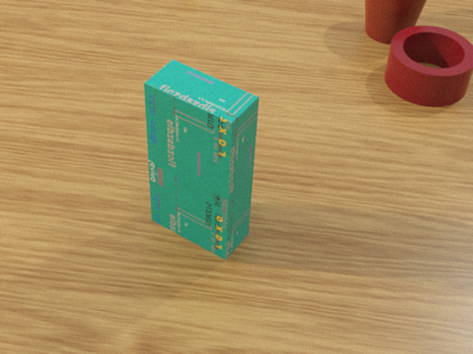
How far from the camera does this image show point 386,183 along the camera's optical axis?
0.864 m

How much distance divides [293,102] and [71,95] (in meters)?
0.270

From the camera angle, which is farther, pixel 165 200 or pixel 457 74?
pixel 457 74

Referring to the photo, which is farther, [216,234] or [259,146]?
[259,146]

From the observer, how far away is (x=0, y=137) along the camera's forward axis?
0.891m

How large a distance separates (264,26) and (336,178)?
29.9cm

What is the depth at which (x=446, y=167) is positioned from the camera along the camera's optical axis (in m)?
0.885

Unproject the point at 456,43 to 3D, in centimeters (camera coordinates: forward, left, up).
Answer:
(98.1, -27.5, 16.7)

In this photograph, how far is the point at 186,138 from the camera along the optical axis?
0.696 m

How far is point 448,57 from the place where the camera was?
1.002 meters

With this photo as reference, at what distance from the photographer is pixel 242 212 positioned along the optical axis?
76.0 centimetres

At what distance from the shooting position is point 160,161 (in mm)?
739

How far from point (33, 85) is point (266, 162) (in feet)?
1.011

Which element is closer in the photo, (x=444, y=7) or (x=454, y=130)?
(x=454, y=130)

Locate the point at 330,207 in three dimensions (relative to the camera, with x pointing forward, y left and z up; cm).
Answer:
(83.4, -10.0, -3.3)

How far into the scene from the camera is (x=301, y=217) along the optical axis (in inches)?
32.40

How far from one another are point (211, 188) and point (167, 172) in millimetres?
52
